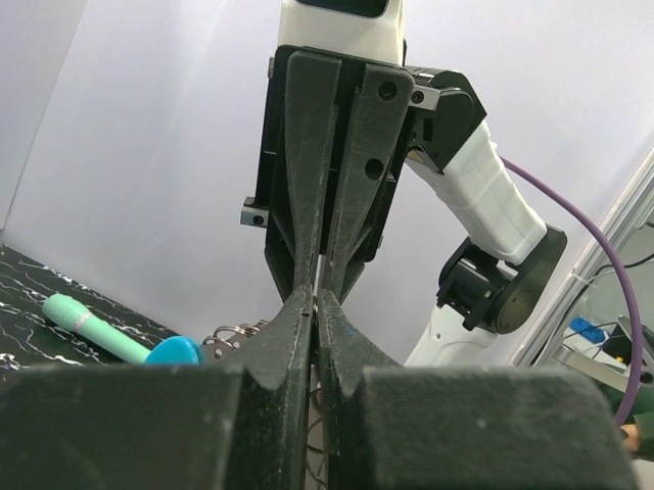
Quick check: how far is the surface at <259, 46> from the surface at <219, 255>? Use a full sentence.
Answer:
The surface at <259, 46> and the surface at <219, 255> are 0.391 metres apart.
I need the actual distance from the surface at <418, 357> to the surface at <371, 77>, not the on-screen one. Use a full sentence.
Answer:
The distance separating the surface at <418, 357> and the surface at <371, 77> is roughly 0.388 metres.
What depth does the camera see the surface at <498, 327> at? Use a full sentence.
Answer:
Along the camera's viewing axis, the surface at <498, 327> is 0.430 metres out.
